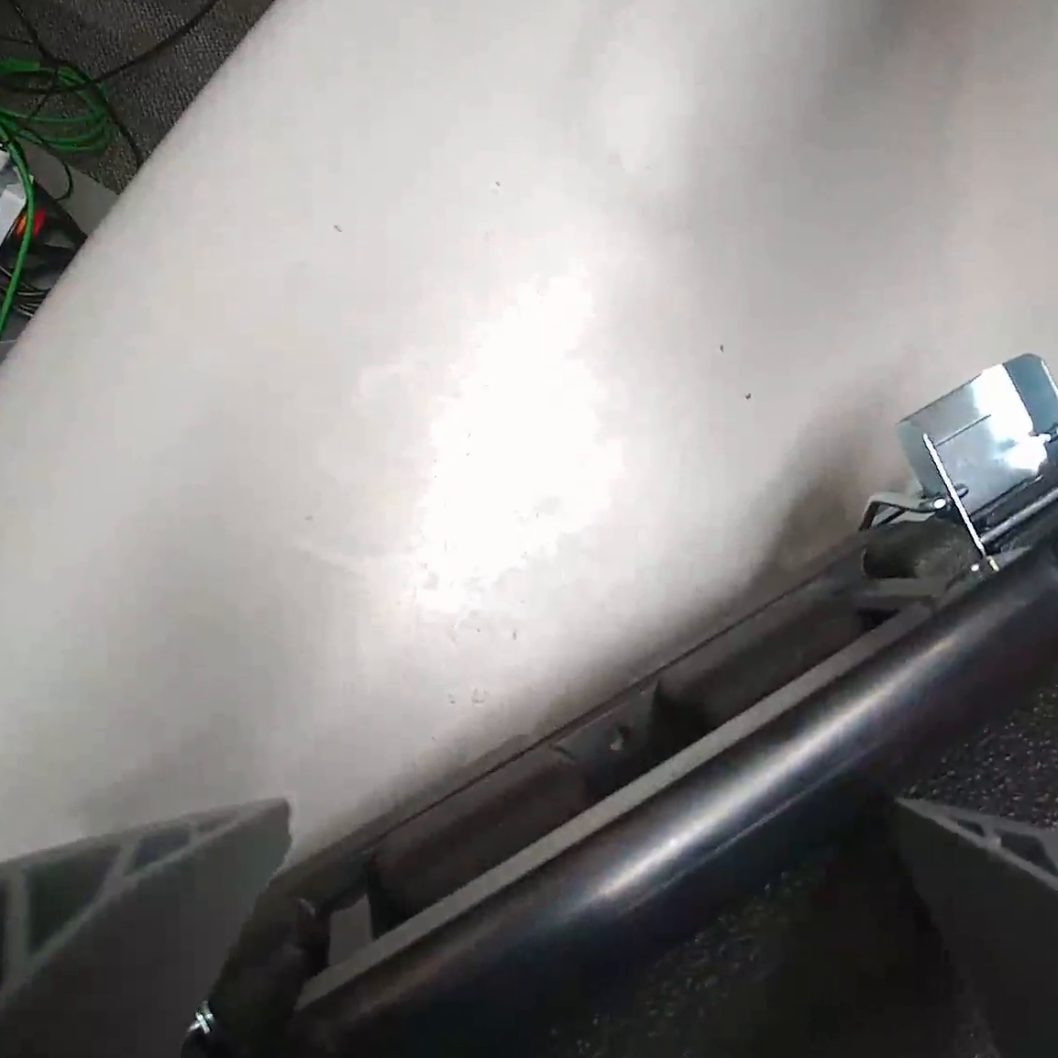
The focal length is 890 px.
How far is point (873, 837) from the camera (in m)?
0.114
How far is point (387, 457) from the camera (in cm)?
20.5
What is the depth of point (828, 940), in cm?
11.0
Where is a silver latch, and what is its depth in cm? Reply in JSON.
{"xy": [993, 447], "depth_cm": 17.8}
